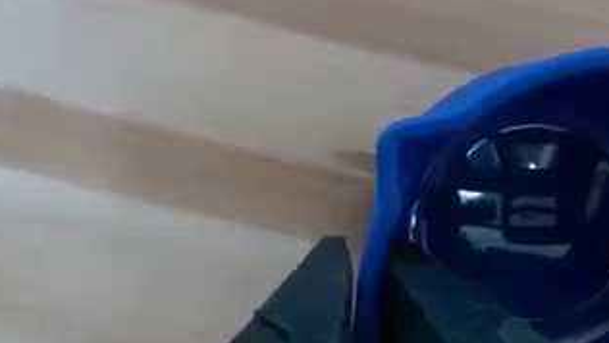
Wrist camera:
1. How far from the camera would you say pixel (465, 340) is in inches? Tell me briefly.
3 inches, roughly.
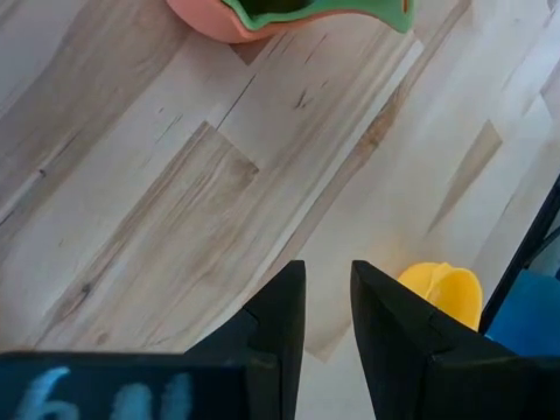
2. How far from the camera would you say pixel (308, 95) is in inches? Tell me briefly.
9 inches, roughly.
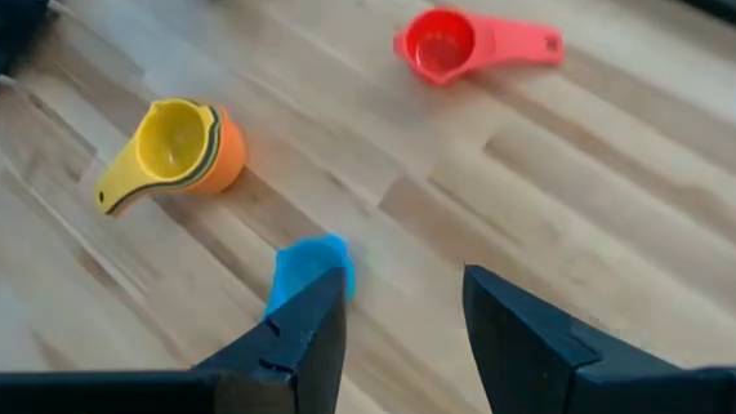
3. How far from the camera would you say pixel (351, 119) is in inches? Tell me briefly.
15 inches, roughly.
